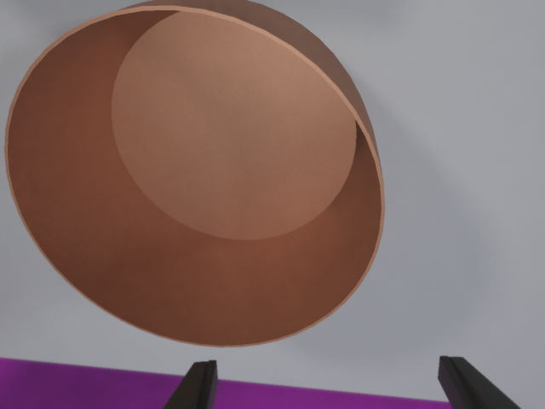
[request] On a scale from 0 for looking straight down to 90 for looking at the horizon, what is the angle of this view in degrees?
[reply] 32
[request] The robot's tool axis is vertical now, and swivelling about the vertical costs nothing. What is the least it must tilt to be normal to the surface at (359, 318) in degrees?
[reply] 0
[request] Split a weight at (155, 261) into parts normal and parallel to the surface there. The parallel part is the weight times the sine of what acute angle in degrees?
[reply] 84
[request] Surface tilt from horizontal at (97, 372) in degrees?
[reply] 90
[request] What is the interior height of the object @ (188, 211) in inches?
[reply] 2.3
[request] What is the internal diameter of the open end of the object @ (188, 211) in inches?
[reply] 4.5
